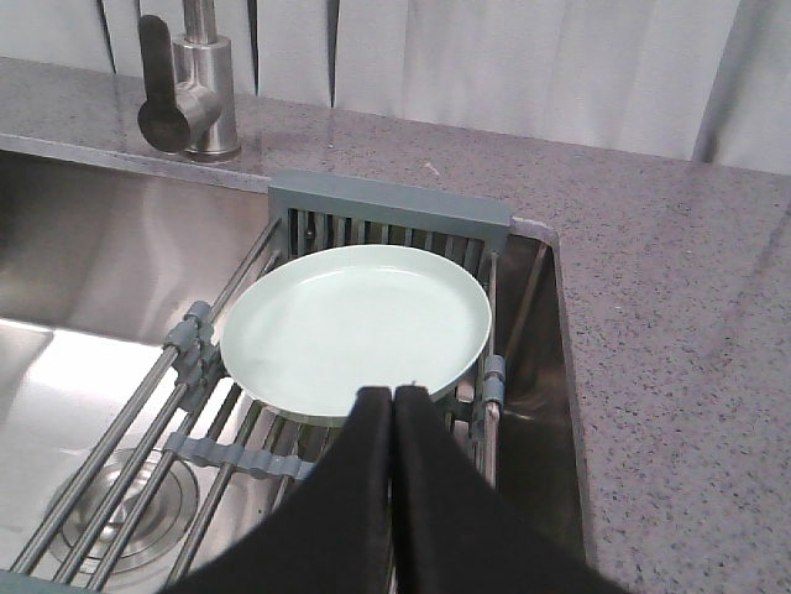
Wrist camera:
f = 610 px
Input: What lateral offset do the fingertips have to make up to be aligned with the drying rack @ (371,213), in cm?
Output: left: 1.4 centimeters
Input: Is the plate @ (356,326) less than 80 centimeters away from the gripper tips or not? Answer yes or no.
Output: yes
Input: With 50 centimeters more along my pointing direction, would I still be short of the drying rack @ (371,213)? Answer yes or no.
Output: no
